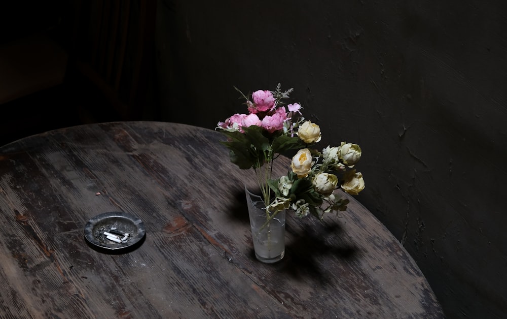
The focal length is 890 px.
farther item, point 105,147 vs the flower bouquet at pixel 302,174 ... point 105,147
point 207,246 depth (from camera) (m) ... 1.7
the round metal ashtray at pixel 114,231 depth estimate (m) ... 1.7
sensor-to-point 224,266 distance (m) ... 1.6
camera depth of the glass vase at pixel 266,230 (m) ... 1.6
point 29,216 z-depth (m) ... 1.7
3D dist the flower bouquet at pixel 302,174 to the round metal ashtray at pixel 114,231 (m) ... 0.4
